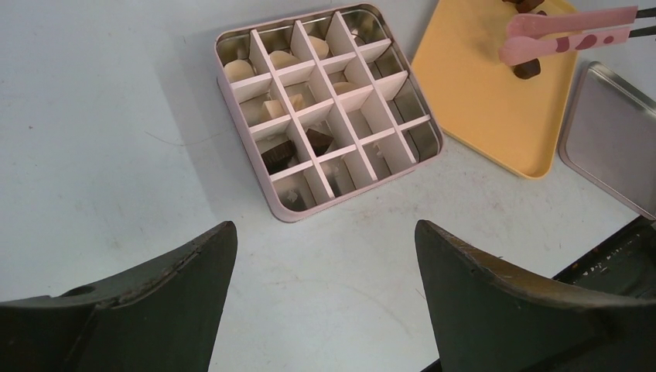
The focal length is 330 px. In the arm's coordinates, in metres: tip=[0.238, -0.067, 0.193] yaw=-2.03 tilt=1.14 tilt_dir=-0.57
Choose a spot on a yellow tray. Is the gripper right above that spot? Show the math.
Yellow tray: pixel (480, 101)
Going straight down, the gripper lands at: (283, 250)
Gap right in the image ≈ 0.249 m
Gap up in the image ≈ 0.193 m
Image right, in the arm's axes = (cos(yaw), sin(yaw)) = (cos(-2.03), sin(-2.03)) = (-0.443, -0.896)
Image up, in the arm's axes = (-sin(yaw), cos(yaw)) = (0.896, -0.443)
Move = gap right · image right + gap up · image up = 0.249 · (-0.443, -0.896) + 0.193 · (0.896, -0.443) = (0.063, -0.309) m
Goal = tip + move = (0.238, -0.067) + (0.063, -0.309) = (0.301, -0.376) m
Distance to move = √(0.063² + (-0.309)²) = 0.315 m
Lined up (within 0.02 m)? 0.315 ≥ 0.02, so no
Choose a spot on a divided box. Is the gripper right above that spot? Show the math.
Divided box: pixel (364, 182)
Going straight down, the gripper lands at: (283, 250)
Gap right in the image ≈ 0.074 m
Gap up in the image ≈ 0.065 m
Image right, in the arm's axes = (cos(yaw), sin(yaw)) = (cos(-2.03), sin(-2.03)) = (-0.443, -0.896)
Image up, in the arm's axes = (-sin(yaw), cos(yaw)) = (0.896, -0.443)
Move = gap right · image right + gap up · image up = 0.074 · (-0.443, -0.896) + 0.065 · (0.896, -0.443) = (0.025, -0.095) m
Goal = tip + move = (0.238, -0.067) + (0.025, -0.095) = (0.263, -0.162) m
Distance to move = √(0.025² + (-0.095)²) = 0.098 m
Lined up (within 0.02 m)? 0.098 ≥ 0.02, so no
